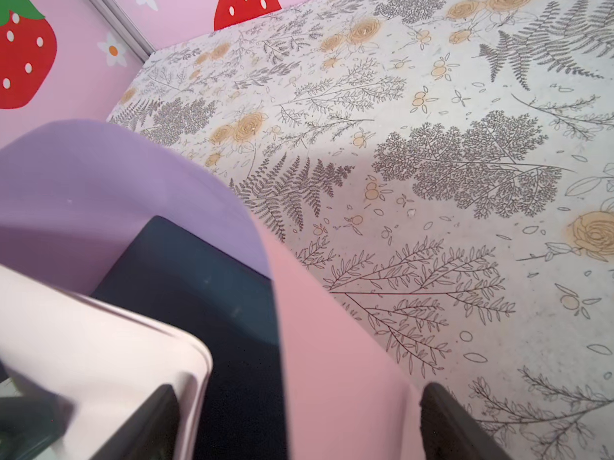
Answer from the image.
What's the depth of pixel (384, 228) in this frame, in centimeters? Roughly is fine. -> 25 cm.
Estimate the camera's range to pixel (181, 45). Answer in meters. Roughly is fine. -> 0.62 m.
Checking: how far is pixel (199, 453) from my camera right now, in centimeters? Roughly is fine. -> 13 cm.
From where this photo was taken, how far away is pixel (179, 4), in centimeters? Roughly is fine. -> 60 cm.
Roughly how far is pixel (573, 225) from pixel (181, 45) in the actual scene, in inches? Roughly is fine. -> 26 in.
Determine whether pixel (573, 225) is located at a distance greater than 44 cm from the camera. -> No.
